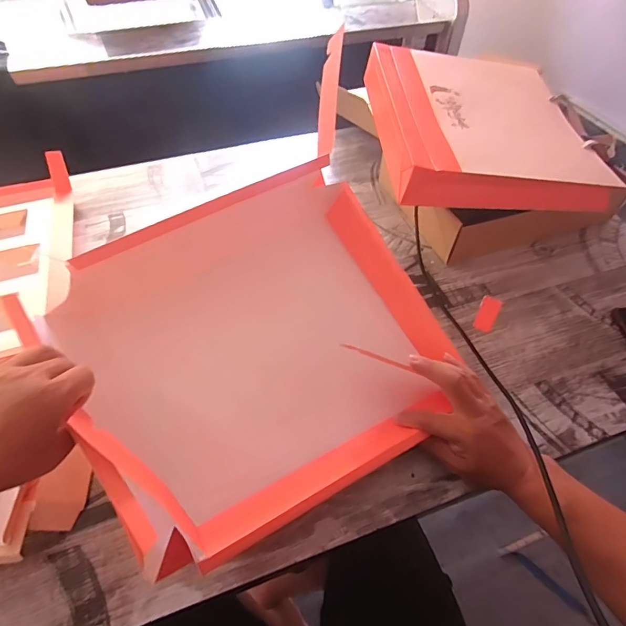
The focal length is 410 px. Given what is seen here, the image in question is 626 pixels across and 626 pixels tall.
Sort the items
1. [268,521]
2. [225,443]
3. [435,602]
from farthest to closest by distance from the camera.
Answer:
[435,602] > [225,443] > [268,521]

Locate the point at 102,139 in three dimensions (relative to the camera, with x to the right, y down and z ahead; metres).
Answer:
(-0.972, -0.800, 1.906)

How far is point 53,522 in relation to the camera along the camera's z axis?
432 millimetres

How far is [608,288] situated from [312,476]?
573 millimetres

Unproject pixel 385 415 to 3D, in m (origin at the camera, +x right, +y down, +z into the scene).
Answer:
(0.096, 0.135, 0.546)

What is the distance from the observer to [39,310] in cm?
57.0

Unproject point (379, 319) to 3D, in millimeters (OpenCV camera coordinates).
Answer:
(92, 8, 569)

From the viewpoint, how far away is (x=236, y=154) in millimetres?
877

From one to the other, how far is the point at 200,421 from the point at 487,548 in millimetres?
939

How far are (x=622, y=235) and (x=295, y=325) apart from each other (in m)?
0.64

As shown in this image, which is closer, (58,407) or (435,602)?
(58,407)

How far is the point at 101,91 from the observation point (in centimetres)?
180.2

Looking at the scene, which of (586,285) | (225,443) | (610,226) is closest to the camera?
(225,443)

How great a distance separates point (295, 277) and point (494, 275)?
33.6 cm

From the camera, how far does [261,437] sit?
21.55 inches

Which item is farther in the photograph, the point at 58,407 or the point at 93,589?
the point at 93,589

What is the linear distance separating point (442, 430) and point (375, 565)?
32.3 centimetres

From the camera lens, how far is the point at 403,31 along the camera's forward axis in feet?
4.10

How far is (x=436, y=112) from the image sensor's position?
68.2cm

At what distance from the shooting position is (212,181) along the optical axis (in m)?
0.83

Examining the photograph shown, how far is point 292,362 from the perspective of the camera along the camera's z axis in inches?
22.42

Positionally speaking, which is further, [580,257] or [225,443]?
[580,257]

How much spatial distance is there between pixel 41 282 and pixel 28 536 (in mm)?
350
